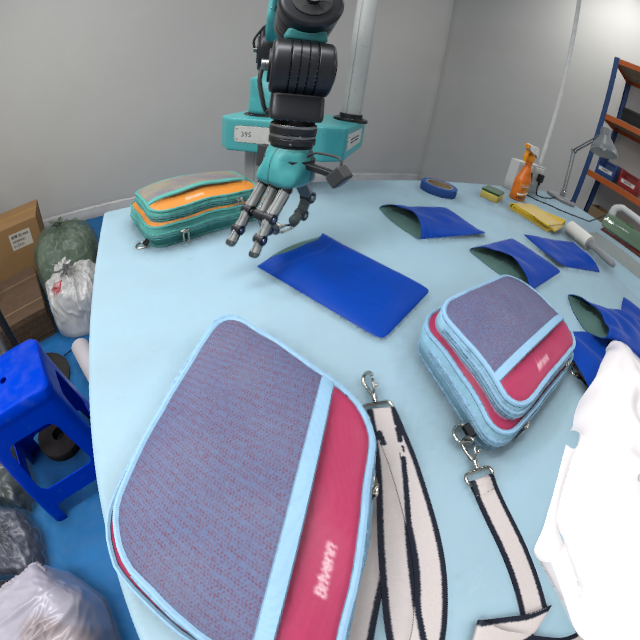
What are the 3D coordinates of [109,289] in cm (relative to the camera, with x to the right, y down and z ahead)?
(-29.3, -4.3, 39.6)

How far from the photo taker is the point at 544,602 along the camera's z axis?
0.157 meters

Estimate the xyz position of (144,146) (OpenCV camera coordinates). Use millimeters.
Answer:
(-1340, -1324, 2041)

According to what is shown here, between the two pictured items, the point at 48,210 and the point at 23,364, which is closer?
the point at 23,364

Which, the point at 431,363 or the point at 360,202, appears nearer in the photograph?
the point at 431,363

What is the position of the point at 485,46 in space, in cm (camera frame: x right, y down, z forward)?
(158.0, -261.2, 211.2)

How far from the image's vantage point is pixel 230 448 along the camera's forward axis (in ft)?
0.619

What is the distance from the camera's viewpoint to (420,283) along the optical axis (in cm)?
48.7

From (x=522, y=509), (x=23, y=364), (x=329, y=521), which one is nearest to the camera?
(x=329, y=521)

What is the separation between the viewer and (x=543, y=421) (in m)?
0.309

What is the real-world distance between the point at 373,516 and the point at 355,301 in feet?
0.854

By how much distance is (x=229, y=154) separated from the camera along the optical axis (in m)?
2.436

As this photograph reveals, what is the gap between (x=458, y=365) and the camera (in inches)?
12.02

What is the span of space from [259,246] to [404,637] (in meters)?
0.419

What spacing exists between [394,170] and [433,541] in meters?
3.686

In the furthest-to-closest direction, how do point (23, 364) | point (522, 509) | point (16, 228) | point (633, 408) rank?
point (16, 228) → point (23, 364) → point (633, 408) → point (522, 509)

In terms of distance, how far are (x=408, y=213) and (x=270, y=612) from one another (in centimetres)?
73.6

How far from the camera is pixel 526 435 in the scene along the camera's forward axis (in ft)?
0.965

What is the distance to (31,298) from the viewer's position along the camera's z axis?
116.5 centimetres

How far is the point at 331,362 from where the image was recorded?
1.144ft

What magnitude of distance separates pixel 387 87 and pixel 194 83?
5.918 feet

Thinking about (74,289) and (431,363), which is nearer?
(431,363)

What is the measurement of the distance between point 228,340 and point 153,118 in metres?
2.541
